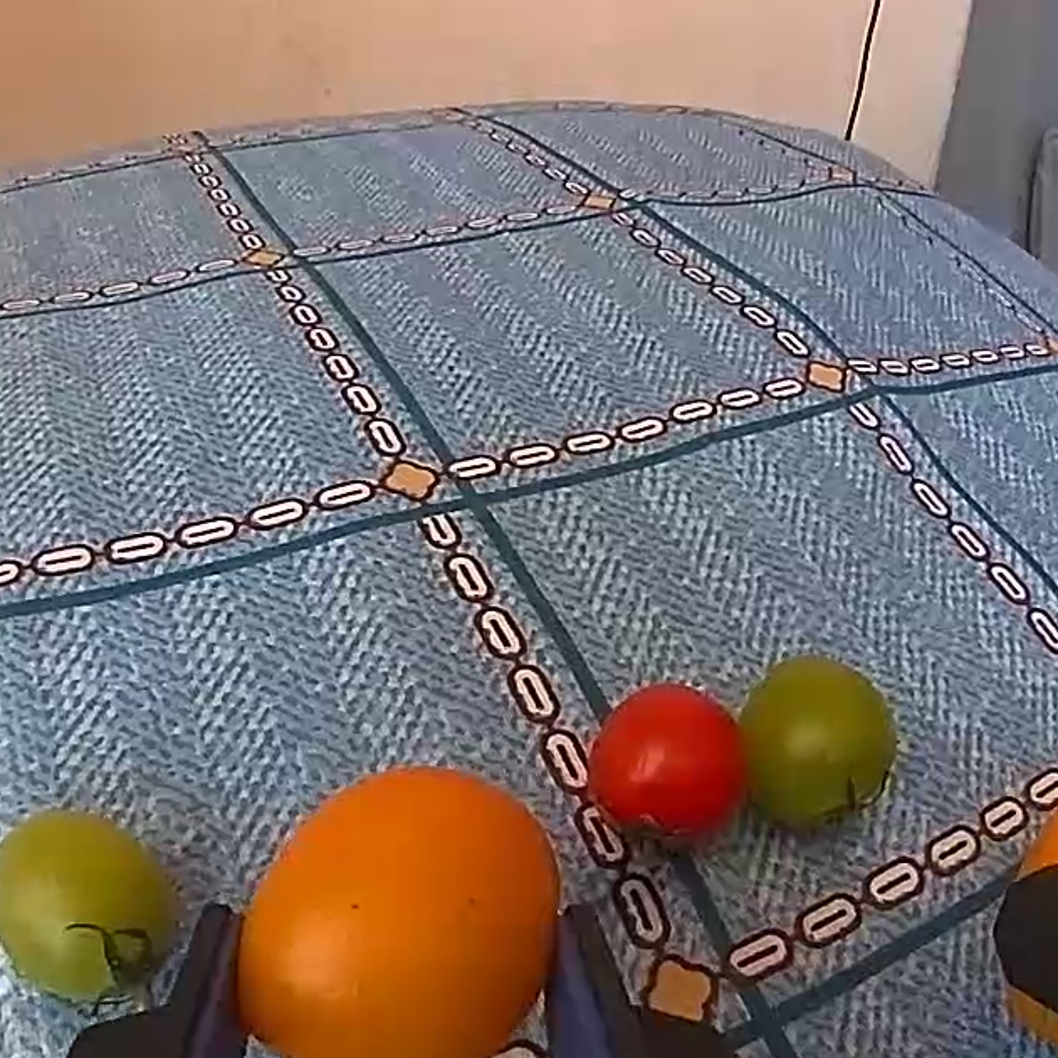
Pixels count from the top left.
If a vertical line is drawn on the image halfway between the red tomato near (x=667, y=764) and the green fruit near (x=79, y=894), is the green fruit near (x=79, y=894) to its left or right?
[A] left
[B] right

A

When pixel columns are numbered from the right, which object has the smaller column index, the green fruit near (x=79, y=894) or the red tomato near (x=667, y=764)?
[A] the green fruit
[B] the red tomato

B

